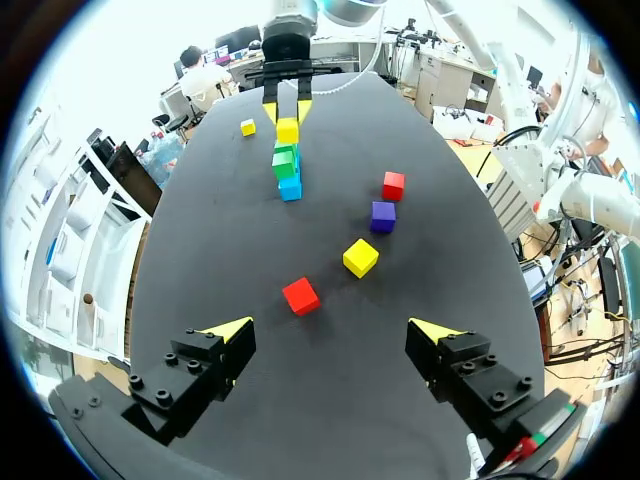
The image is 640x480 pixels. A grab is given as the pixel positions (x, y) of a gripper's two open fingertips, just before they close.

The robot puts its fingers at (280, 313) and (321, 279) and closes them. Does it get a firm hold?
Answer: Yes

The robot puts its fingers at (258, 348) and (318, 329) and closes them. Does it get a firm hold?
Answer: No

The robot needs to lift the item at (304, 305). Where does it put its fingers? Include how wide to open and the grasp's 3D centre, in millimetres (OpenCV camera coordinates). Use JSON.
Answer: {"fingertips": [[285, 309], [322, 288]], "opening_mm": 51, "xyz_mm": [-31, 65, 242]}

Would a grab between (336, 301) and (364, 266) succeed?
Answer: No

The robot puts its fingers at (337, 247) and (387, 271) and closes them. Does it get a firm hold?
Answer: Yes

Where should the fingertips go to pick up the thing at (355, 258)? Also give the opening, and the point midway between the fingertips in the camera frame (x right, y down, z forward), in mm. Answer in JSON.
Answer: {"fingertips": [[341, 278], [378, 249]], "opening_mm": 62, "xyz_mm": [39, 23, 259]}

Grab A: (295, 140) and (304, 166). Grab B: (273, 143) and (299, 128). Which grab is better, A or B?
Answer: B

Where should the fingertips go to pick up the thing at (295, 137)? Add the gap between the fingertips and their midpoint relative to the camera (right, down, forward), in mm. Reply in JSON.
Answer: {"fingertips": [[271, 142], [307, 134]], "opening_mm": 57, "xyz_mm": [-61, -163, 289]}

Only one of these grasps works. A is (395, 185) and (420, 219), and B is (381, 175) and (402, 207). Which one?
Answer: B

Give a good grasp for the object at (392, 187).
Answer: [[376, 186], [407, 193]]

